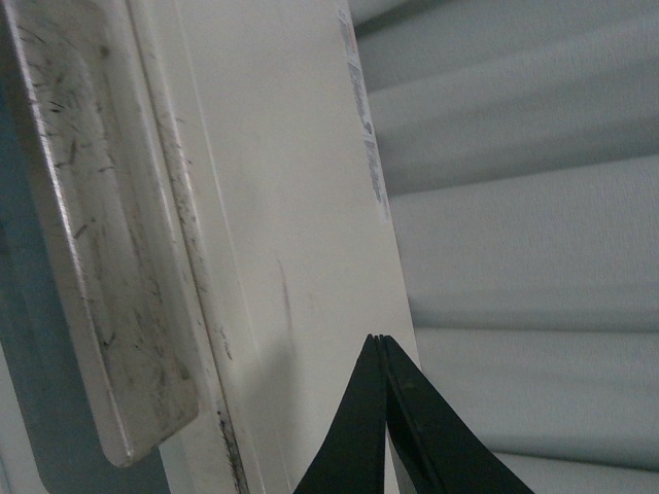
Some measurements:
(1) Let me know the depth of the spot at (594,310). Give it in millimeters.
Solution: approx. 257 mm
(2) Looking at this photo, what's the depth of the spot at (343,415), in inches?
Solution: approx. 2.8 in
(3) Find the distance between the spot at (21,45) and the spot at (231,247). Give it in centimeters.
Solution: approx. 7.4 cm
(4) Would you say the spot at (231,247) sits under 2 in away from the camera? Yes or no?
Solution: no
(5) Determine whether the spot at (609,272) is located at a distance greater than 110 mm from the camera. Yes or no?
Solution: yes
